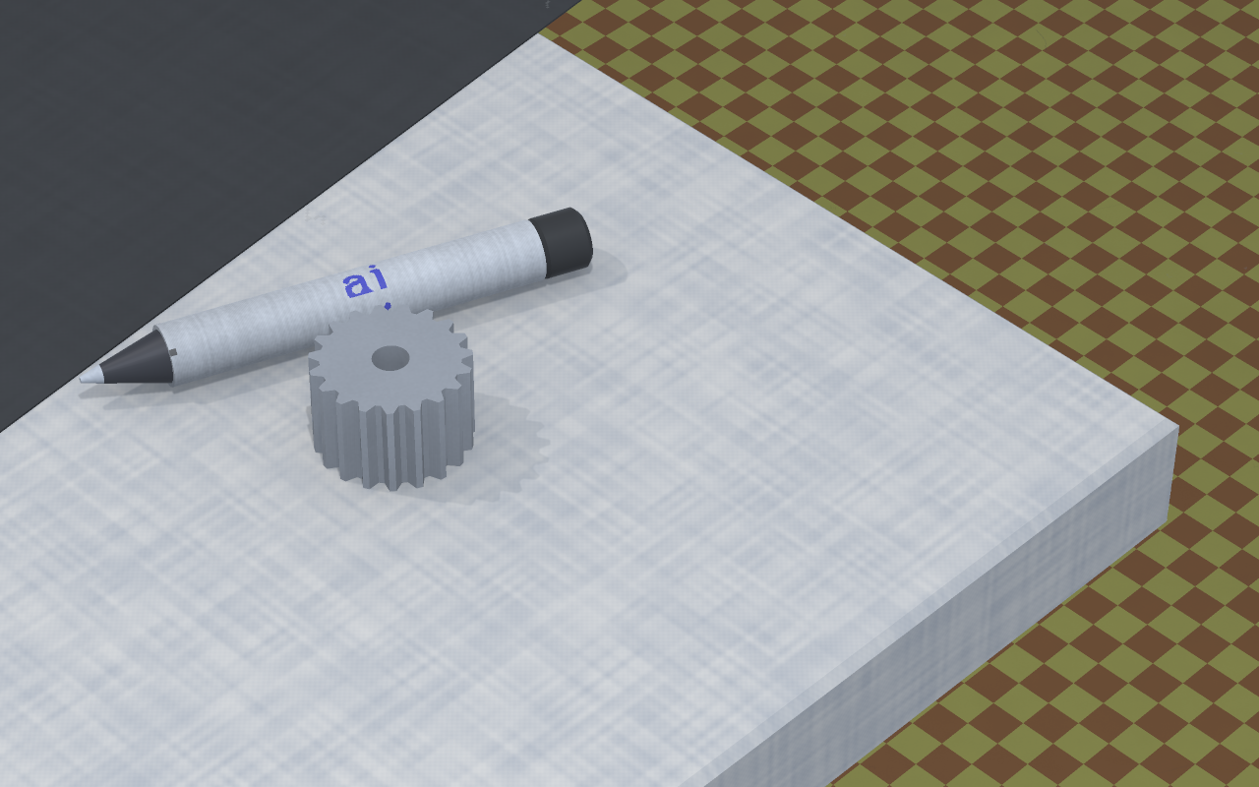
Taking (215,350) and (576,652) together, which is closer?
(576,652)

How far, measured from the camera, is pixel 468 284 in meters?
0.786

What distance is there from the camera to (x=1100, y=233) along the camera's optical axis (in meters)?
2.018

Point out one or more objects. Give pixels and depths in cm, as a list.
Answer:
- gear (391, 396): 74.4 cm

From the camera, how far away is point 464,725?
0.709m

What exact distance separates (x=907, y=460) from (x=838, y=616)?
0.044m

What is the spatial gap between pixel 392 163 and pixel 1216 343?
1179 mm

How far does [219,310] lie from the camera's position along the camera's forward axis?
30.43 inches

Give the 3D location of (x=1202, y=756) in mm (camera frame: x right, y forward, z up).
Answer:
(250, 1754, -158)

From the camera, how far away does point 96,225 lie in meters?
0.810

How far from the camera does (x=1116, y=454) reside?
2.502ft

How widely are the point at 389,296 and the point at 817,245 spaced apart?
0.089 m

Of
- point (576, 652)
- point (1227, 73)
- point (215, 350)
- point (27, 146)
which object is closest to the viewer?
point (576, 652)

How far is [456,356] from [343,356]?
0.021 meters

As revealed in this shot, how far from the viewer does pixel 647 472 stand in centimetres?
75.8

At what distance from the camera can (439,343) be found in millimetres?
755

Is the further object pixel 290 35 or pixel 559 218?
pixel 290 35

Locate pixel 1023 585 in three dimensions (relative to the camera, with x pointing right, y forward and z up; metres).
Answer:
(0.074, 0.756, -0.036)
